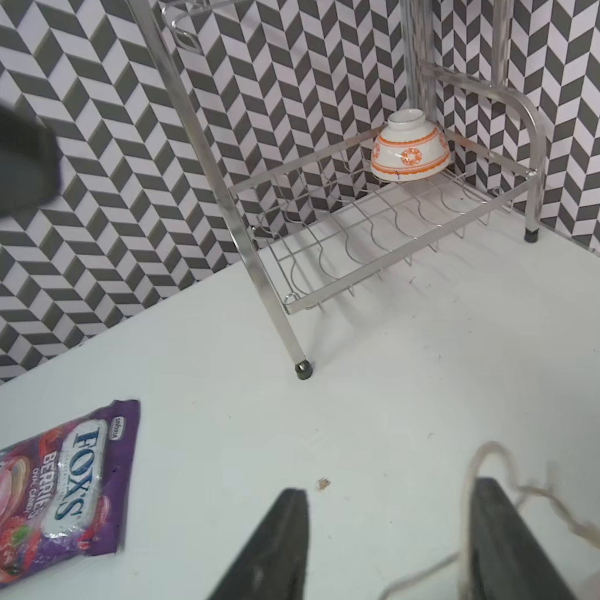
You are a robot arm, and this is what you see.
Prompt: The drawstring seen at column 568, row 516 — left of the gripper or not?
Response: no

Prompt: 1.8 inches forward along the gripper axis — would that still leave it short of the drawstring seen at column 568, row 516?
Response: yes

